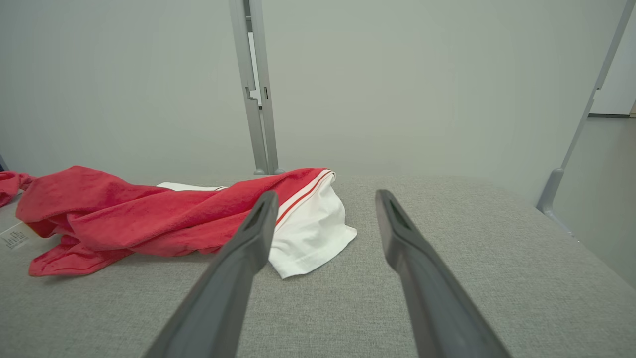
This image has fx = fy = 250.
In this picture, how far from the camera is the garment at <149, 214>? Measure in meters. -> Estimated at 0.284 meters.
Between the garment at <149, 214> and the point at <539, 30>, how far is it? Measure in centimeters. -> Around 95.1 centimeters, point to point.
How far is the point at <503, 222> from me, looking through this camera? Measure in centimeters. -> 34.3 centimeters from the camera.
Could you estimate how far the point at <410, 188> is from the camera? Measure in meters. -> It's about 0.432 meters away.
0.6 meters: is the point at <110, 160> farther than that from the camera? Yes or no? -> Yes.
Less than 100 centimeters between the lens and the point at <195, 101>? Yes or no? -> Yes.
